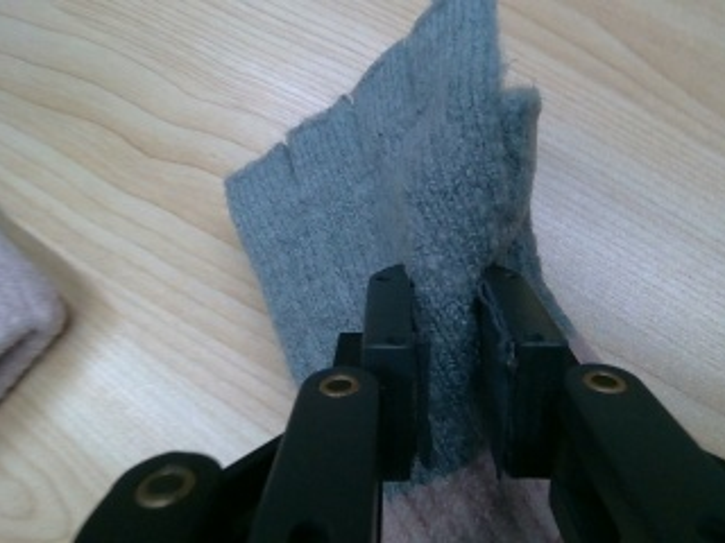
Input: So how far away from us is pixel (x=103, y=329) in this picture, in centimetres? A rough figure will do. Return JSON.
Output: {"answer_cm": 17}
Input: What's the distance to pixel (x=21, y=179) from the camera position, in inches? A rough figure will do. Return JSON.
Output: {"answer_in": 7}
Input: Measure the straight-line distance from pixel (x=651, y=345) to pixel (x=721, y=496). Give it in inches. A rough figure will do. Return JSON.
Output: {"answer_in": 4}
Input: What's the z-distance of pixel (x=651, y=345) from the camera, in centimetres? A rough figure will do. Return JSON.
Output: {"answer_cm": 14}
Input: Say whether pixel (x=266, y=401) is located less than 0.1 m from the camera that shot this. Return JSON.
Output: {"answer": false}
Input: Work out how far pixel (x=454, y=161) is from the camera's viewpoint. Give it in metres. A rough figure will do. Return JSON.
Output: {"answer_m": 0.09}
